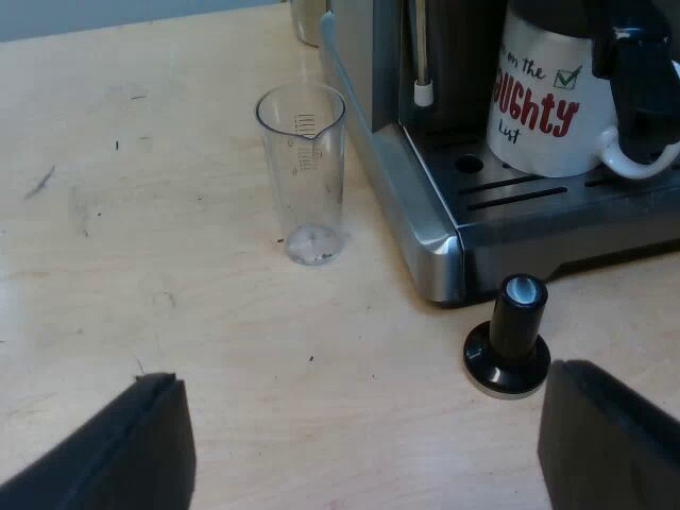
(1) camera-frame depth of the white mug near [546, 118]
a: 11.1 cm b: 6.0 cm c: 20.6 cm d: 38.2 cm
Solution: d
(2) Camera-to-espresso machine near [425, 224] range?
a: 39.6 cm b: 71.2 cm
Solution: a
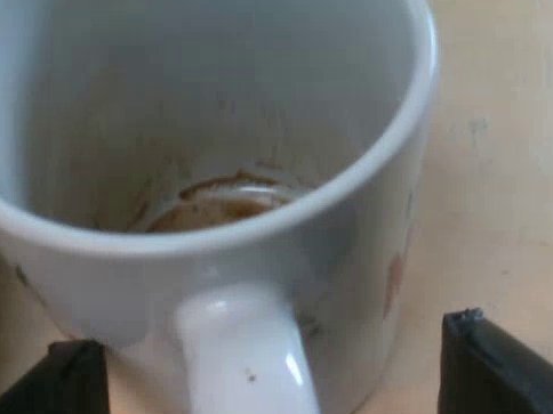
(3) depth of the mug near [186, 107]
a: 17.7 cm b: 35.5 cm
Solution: a
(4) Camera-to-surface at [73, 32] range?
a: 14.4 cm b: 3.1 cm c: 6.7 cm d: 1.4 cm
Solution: a
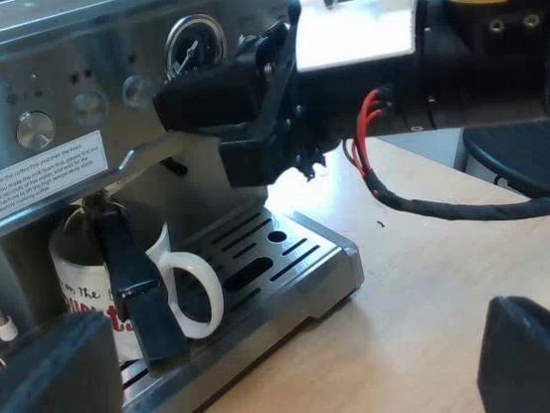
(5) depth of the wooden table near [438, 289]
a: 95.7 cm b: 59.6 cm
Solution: b
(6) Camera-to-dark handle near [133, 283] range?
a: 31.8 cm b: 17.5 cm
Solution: a
